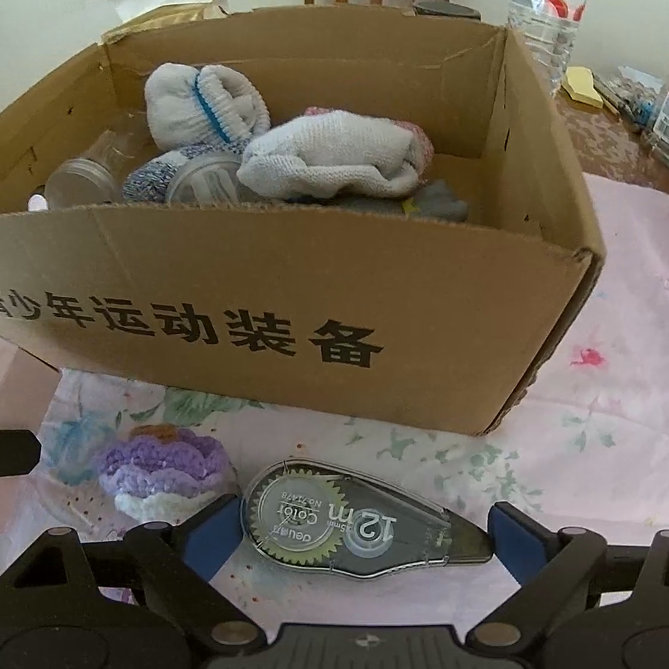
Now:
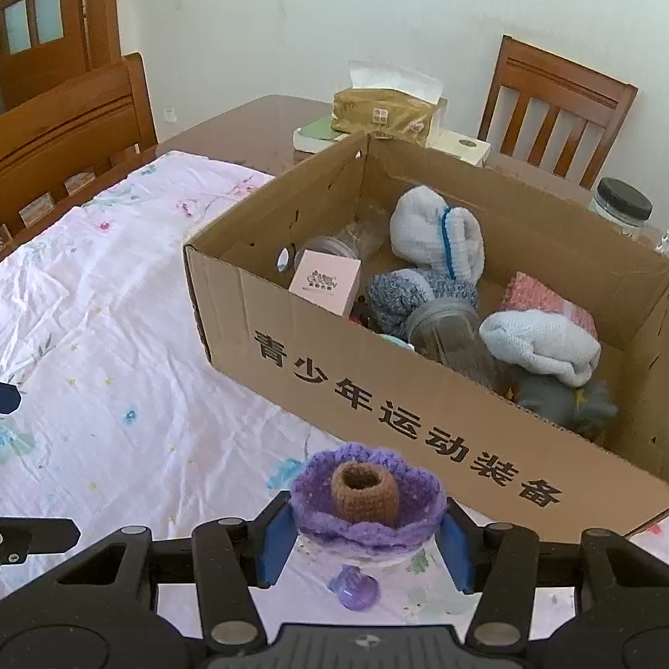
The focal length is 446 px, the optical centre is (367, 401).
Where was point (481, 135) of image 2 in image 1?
hidden
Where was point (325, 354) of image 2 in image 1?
[14, 274]
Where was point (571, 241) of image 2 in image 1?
[359, 49]
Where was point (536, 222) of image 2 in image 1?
[310, 46]
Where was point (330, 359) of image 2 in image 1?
[20, 278]
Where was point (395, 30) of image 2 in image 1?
out of view
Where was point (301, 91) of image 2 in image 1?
hidden
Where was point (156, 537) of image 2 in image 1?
out of view
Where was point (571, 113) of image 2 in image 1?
out of view
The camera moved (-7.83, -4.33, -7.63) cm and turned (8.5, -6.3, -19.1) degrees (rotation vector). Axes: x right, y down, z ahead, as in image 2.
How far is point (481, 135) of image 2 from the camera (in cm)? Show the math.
Same point in image 1: hidden, so can't triangulate
Depth by eye: about 107.5 cm
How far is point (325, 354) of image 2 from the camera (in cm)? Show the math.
Same point in image 1: (14, 274)
Lens distortion: too large to triangulate
Depth by eye: about 22.2 cm
